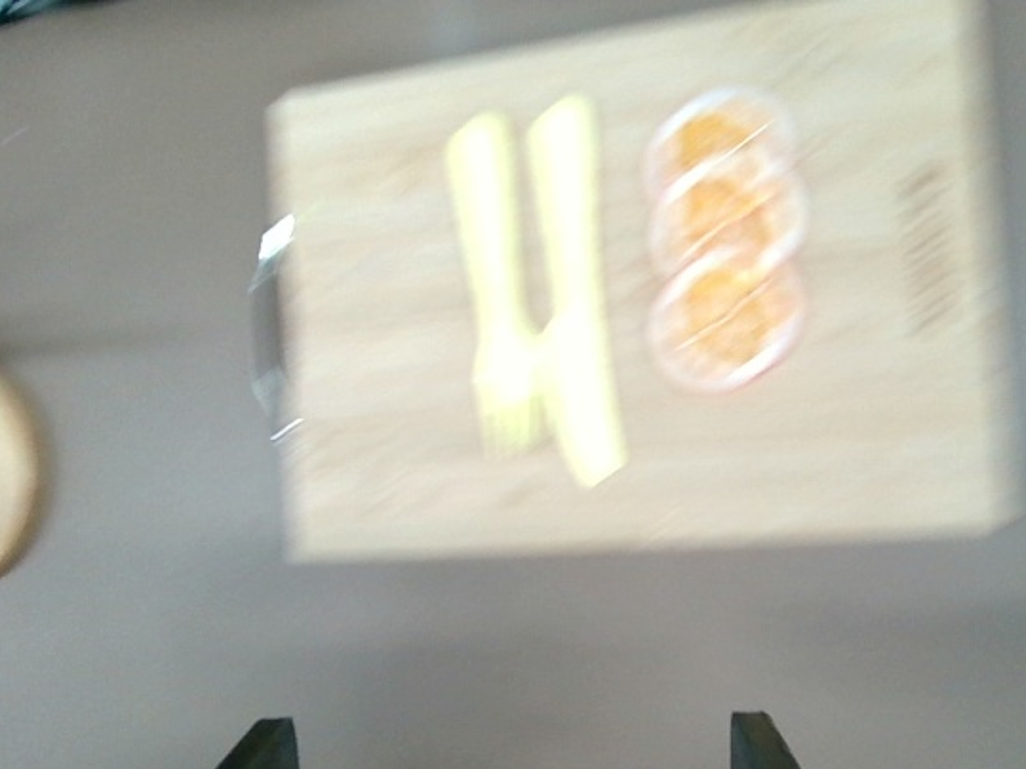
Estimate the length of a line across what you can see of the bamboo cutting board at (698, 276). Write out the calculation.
Physical size ≈ 34.2 cm
Edge pixels: (281, 294), (998, 264)
Size in pixels = √((998 - 281)² + (294 - 264)²) = 718 px
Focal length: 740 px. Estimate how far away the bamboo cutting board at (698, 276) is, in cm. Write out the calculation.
Depth = focal length · physical size / size in pixels = 740 · 34.2 / 718 = 35.2 cm
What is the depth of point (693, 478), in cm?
33.9
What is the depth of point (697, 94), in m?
0.340
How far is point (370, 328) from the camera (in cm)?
37.1
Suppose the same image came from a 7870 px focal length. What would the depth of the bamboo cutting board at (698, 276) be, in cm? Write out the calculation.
Depth = focal length · physical size / size in pixels = 7870 · 34.2 / 718 = 374.9 cm
